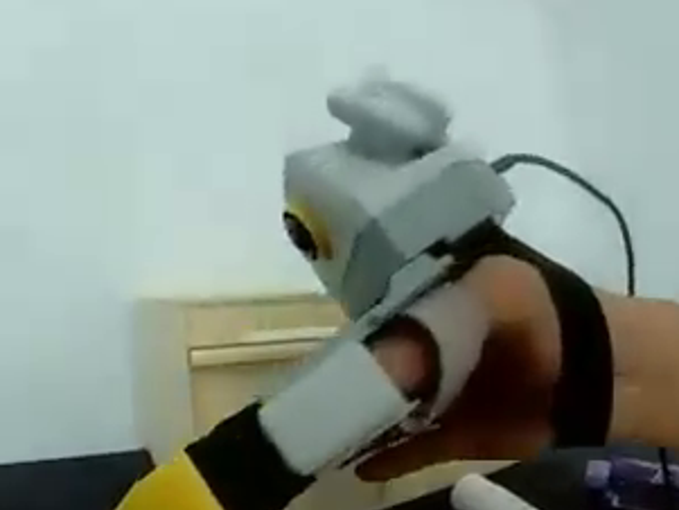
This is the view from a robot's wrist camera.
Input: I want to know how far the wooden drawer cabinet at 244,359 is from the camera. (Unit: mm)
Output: roughly 246 mm
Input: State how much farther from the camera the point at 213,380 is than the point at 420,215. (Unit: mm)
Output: roughly 85 mm
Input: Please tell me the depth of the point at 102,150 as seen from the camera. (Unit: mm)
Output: roughly 410 mm
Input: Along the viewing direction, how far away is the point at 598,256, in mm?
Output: roughly 760 mm
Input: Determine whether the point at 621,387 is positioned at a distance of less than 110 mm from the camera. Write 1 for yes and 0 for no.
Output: 0
